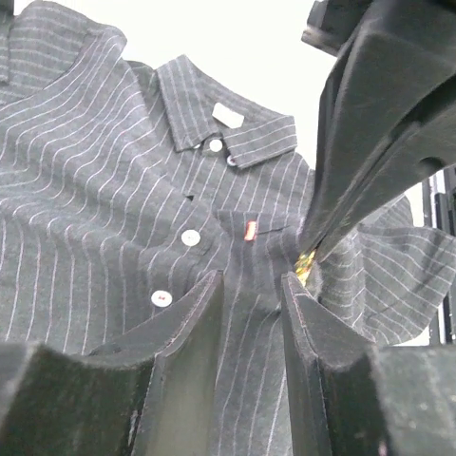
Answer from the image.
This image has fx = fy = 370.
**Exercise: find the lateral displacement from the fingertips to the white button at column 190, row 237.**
5 cm to the left

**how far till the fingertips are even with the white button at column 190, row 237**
9 cm

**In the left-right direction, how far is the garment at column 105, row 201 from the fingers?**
12 cm to the left

